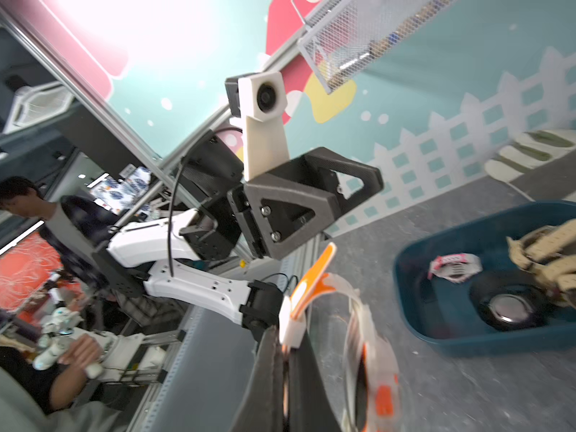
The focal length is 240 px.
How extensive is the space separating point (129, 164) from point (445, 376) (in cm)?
91.9

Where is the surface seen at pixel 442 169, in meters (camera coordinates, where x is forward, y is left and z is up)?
(0.566, -0.359, 0.103)

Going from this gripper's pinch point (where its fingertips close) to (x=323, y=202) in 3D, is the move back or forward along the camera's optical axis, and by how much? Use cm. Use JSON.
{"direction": "forward", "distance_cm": 6.4}

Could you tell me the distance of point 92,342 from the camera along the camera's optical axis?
32.39 inches

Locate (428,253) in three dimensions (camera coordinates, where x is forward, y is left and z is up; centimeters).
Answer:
(43.0, -24.5, -6.1)

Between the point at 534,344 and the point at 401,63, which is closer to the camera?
the point at 534,344

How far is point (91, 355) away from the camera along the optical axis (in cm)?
80.5

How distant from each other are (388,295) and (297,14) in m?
0.518

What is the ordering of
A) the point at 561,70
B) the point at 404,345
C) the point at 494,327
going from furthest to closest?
1. the point at 561,70
2. the point at 404,345
3. the point at 494,327

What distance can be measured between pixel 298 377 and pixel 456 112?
59.3 centimetres

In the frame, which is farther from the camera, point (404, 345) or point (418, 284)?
point (418, 284)

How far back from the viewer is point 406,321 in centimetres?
34.8

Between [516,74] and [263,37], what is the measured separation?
476 millimetres

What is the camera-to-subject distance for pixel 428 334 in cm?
37.8

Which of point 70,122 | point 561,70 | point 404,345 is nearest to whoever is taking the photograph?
point 404,345

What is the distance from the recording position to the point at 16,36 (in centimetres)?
53.7

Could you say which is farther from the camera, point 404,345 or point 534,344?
point 404,345

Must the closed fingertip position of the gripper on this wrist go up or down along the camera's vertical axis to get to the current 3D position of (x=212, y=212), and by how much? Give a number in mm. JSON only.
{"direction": "up", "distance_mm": 53}

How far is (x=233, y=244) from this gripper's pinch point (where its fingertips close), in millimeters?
242

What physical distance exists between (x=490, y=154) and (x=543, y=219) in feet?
0.742

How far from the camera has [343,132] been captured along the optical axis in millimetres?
557

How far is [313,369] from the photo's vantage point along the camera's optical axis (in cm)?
7.3

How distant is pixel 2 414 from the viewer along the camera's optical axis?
647 mm

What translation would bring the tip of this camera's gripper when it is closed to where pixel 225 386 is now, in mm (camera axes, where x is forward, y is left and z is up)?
(466, 142, -315)

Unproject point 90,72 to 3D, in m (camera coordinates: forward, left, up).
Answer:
(0.581, 0.494, 0.334)

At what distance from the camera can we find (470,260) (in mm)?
409

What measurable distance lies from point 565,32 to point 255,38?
1.744 ft
